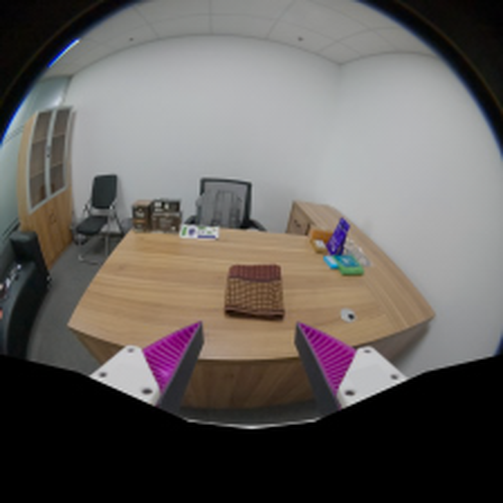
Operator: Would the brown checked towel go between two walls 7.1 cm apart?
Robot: Nope
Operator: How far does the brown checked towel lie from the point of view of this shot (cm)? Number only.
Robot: 62.0
